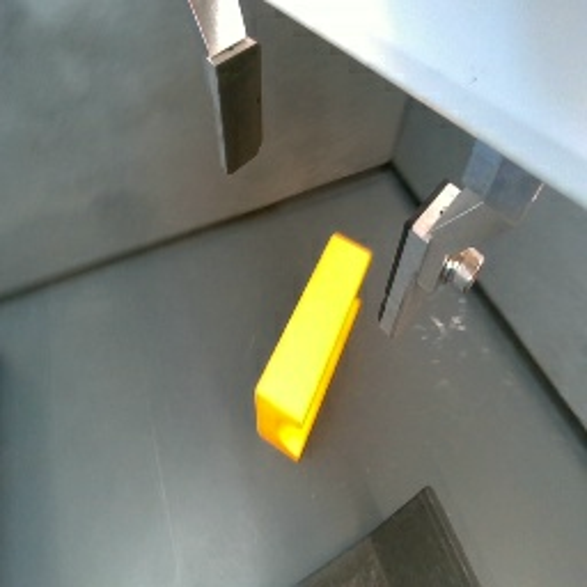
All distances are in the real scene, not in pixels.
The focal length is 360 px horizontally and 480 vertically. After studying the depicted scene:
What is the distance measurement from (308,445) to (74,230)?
0.684 feet

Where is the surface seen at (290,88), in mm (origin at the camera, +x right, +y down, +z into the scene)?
(3, -132, 303)

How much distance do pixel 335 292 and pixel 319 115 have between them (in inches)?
5.94

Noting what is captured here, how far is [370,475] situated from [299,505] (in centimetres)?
4.5

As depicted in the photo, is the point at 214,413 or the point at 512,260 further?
the point at 512,260

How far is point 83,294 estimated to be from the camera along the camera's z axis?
27.1 centimetres

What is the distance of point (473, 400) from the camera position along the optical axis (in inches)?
9.47

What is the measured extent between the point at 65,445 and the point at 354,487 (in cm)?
17.7

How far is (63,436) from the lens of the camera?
0.726 ft

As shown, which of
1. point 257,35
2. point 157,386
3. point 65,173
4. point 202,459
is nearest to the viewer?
point 202,459

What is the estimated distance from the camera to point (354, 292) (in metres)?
0.22

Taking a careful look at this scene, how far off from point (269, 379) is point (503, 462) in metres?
0.15

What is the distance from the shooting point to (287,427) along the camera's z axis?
0.21 meters

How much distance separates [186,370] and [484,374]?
20.7 centimetres

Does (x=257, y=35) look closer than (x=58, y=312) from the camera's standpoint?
No

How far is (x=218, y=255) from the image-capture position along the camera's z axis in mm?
293

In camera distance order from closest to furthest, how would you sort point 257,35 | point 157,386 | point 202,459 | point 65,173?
point 202,459
point 157,386
point 65,173
point 257,35

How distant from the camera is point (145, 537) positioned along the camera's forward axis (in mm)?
197

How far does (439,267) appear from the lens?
0.337 ft

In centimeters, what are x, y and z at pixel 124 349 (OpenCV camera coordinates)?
(-11.3, 2.8, 25.1)

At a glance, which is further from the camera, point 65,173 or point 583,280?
point 65,173

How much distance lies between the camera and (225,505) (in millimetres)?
206

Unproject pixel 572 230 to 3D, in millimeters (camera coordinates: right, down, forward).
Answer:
(195, -34, 243)
